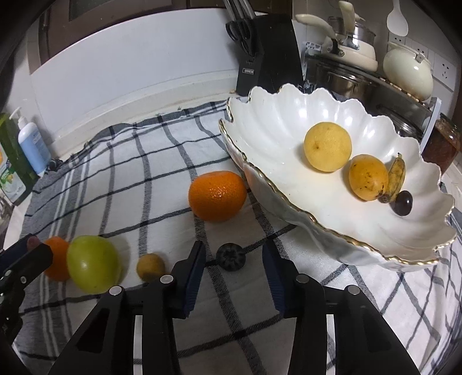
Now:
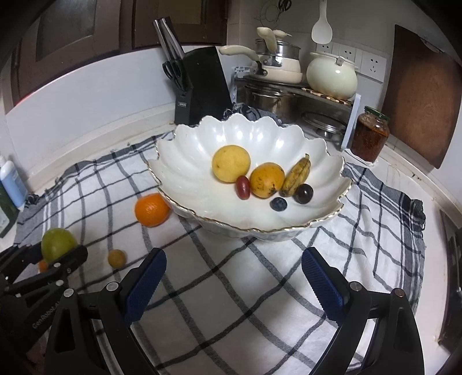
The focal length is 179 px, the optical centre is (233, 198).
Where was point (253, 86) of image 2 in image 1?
[327, 65]
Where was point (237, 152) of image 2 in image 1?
[342, 134]
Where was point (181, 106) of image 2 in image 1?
[247, 73]
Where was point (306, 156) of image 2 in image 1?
[399, 155]
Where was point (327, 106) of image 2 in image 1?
[400, 103]
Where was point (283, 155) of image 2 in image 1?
[371, 148]
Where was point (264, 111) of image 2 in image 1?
[339, 94]
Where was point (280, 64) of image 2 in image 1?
[357, 47]
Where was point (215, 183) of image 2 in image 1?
[302, 169]
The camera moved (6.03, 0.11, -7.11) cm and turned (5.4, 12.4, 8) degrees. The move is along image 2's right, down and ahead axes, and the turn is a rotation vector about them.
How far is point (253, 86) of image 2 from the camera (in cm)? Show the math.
Match in image 1: (327, 65)
Lens distortion: too large to triangulate
Depth by eye ≈ 47.6 cm
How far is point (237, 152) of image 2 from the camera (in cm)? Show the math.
Match in image 1: (342, 134)
Lens distortion: too large to triangulate
Depth by eye ≈ 24.4 cm
